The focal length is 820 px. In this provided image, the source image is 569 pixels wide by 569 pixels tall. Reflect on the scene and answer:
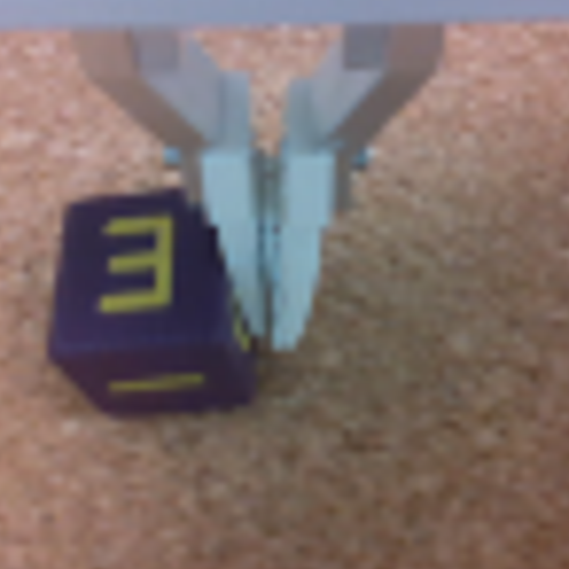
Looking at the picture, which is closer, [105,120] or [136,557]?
[136,557]

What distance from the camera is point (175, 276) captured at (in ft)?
0.77

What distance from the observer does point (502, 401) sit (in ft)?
0.58

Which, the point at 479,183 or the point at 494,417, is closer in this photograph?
the point at 494,417

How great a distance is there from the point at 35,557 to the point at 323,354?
0.07m

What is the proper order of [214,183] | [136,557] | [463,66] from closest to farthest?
1. [136,557]
2. [214,183]
3. [463,66]

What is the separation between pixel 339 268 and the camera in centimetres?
19.7

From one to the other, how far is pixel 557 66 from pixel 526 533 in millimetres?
127

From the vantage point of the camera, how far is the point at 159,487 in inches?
6.86

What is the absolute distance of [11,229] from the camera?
0.21 m

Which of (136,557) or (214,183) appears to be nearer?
(136,557)

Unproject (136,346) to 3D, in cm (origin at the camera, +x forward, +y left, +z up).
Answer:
(17.7, 3.2, -1.3)

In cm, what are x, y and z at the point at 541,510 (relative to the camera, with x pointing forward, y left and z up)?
(16.5, -5.2, -4.6)

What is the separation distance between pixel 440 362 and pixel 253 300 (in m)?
0.07

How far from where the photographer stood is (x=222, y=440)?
178mm

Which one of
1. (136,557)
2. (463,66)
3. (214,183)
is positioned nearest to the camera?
(136,557)

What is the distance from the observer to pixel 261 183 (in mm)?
228

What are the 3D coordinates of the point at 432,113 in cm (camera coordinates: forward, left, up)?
(21.9, -4.0, 4.6)

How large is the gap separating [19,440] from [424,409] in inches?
3.52

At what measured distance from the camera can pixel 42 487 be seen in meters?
0.18

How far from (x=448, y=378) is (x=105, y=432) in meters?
0.08

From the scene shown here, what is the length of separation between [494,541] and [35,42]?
18.7 centimetres

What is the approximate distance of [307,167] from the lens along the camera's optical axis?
0.663 feet
